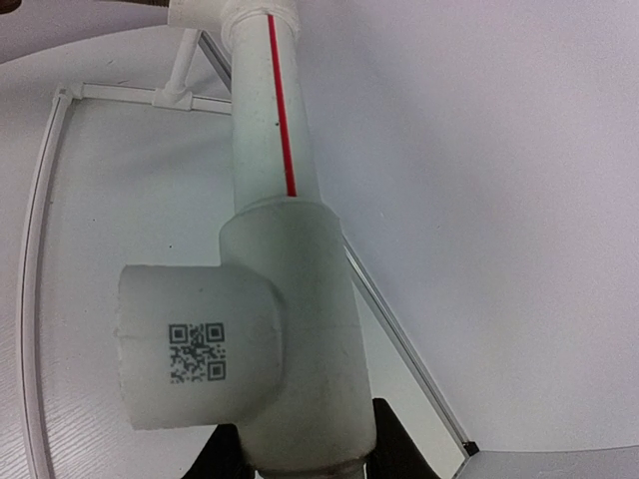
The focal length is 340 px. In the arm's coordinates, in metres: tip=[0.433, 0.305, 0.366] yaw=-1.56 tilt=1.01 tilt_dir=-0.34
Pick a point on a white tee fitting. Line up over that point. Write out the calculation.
White tee fitting: at (300, 339)
Where the gripper would land: (175, 394)
Gap right in the picture ≈ -0.022 m (measured parallel to the ground, though from here the point appears right of the landing spot)
Gap up in the picture ≈ 0.016 m
Picture right, in the arm's axes = (cos(yaw), sin(yaw)) = (cos(-1.56), sin(-1.56)) = (0.011, -1.000)
Picture up, in the arm's axes = (-sin(yaw), cos(yaw)) = (1.000, 0.011)
Move = gap right × picture right + gap up × picture up = -0.022 × (0.011, -1.000) + 0.016 × (1.000, 0.011) = (0.016, 0.022) m
Target = tip + move = (0.433, 0.305) + (0.016, 0.022) = (0.449, 0.327) m
Distance to move = √(0.016² + 0.022²) = 0.027 m
Lined up already (within 0.02 m)? 0.027 ≥ 0.02, so no
